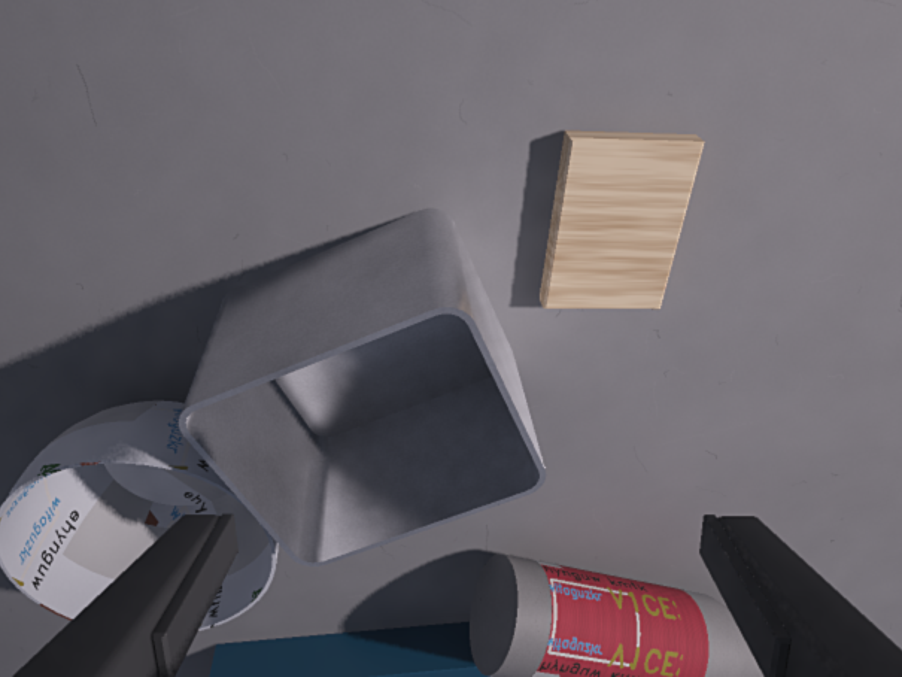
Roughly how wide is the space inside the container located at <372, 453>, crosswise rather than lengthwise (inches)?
2.6in

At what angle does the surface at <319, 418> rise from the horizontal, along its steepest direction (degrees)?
0 deg

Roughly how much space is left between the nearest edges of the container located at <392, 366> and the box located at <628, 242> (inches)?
0.6in

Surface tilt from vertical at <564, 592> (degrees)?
6 deg

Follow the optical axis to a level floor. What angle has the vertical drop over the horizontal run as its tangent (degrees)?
55 deg

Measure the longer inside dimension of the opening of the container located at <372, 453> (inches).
3.1in

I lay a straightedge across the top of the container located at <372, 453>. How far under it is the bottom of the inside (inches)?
2.2in

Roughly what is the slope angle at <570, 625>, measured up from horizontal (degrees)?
54 deg

